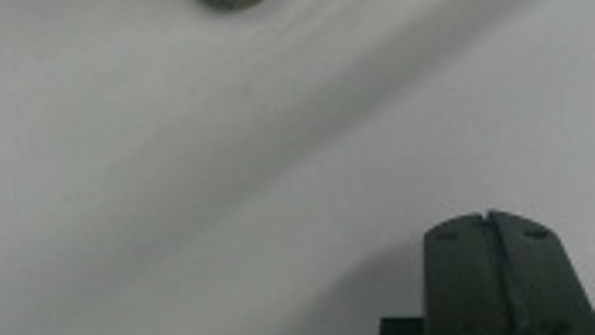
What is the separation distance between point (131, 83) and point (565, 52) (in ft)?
0.260

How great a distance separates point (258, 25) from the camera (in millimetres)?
144

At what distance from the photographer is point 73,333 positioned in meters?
0.128

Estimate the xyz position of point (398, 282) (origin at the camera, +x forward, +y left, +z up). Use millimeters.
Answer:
(120, -17, -19)

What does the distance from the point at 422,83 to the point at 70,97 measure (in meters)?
0.065

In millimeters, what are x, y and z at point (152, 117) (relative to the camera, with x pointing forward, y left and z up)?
(141, 25, 9)

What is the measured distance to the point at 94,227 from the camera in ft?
0.442

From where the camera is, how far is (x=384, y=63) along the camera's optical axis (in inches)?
5.33

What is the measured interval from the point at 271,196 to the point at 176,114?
2.5 cm

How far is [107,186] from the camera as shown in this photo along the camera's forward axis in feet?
0.450

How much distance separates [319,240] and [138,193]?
0.110 ft

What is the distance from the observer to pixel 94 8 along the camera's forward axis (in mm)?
152

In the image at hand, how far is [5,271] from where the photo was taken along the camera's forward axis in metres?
0.135

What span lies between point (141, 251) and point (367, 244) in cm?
3.9

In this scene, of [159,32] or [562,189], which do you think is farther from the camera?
[159,32]

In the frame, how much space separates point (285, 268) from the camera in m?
0.125

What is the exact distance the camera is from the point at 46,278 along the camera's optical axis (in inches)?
5.23

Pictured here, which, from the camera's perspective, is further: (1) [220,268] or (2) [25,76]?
(2) [25,76]

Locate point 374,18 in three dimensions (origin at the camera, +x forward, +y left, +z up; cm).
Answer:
(13.9, -1.5, 2.7)

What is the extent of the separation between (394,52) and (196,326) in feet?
0.194
